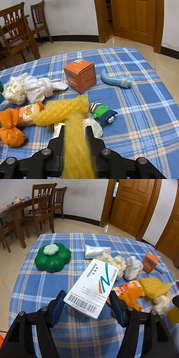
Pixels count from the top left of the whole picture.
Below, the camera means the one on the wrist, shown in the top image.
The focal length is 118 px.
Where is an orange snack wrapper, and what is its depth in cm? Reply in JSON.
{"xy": [28, 114], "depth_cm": 19.4}
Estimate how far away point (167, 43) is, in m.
1.16
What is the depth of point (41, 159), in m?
0.07
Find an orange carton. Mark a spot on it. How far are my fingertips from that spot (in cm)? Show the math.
Where the fingertips would meet: at (78, 130), depth ≈ 12.9 cm
Orange carton: at (80, 75), depth ≈ 20.5 cm
Ahead = object depth − fingertip depth = 20.5 − 12.9 = 7.6 cm
Right of the fingertips ≈ 0.4 cm
Down from the fingertips ≈ -7.7 cm
Straight-line distance = √(ahead² + right² + down²) = √(7.6² + 0.4² + (-7.7)²) = 10.8 cm
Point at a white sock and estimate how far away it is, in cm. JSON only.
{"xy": [40, 88], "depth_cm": 21.5}
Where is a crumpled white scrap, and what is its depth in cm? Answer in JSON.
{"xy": [95, 126], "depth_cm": 14.8}
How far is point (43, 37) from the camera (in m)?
2.21
